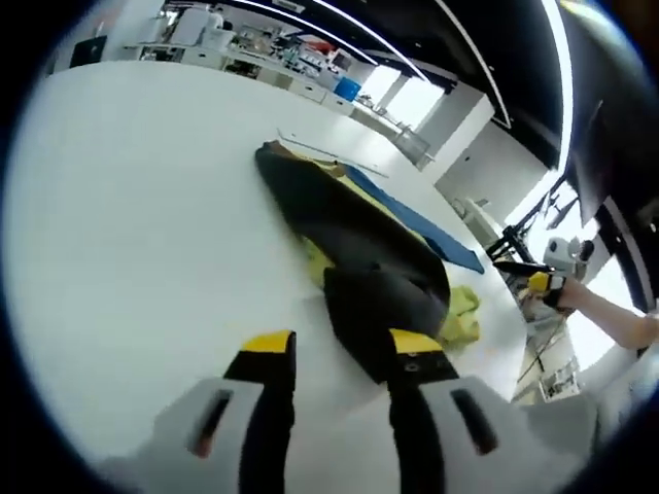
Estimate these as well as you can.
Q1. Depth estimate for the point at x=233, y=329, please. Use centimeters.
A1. Roughly 11.6 cm.

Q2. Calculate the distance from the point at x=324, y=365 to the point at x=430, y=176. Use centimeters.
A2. Straight line: 484.7 cm.

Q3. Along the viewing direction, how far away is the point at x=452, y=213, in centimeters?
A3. Around 72.5 cm.

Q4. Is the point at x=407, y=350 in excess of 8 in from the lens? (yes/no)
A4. No.

